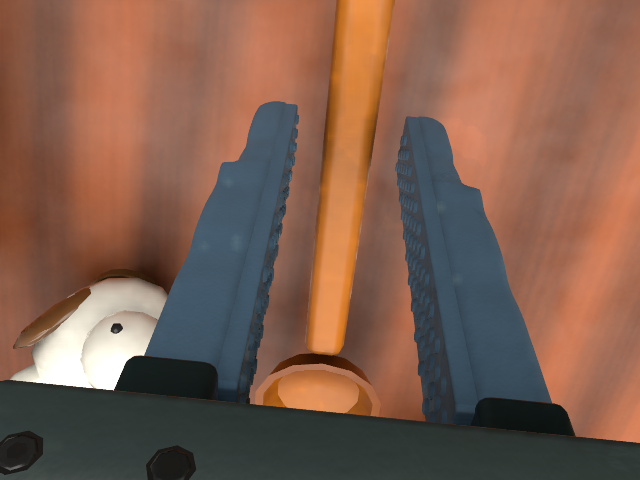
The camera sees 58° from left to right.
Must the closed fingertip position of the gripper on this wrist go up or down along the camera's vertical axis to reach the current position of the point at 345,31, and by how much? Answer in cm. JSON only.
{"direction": "up", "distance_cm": 2.1}

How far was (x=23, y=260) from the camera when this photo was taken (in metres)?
0.238

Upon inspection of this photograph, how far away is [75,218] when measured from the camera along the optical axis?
0.753ft

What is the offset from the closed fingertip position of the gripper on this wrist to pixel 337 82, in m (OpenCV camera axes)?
(-0.004, -0.011, -0.018)

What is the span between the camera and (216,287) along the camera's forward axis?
9.4 centimetres

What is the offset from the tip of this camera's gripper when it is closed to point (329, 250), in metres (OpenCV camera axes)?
(-0.005, 0.033, 0.013)

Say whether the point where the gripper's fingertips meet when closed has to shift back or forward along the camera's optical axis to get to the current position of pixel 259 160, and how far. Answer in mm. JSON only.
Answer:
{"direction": "back", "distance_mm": 36}

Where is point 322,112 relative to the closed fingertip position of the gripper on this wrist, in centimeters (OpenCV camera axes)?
(-0.7, -1.7, 4.3)

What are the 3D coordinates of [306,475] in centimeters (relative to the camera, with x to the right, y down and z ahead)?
(-0.1, 2.4, 5.8)

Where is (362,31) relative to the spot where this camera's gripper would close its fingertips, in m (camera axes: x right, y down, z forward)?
(0.002, -0.021, -0.026)

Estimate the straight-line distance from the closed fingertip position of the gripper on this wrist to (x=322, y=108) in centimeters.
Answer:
4.7

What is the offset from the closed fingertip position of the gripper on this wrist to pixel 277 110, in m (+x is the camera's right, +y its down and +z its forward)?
(-0.019, -0.005, -0.012)

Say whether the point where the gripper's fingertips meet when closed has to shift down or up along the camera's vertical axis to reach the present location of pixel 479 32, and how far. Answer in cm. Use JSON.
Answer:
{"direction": "up", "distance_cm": 4.1}

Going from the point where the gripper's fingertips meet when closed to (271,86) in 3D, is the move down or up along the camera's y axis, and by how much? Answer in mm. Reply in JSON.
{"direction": "up", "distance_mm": 25}

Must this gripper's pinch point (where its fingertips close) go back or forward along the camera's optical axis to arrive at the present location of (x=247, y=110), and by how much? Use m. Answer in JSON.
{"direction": "forward", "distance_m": 0.044}

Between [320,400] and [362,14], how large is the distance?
0.149 m

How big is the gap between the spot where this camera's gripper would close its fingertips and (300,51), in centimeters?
5.2

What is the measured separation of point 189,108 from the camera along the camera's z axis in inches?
8.26
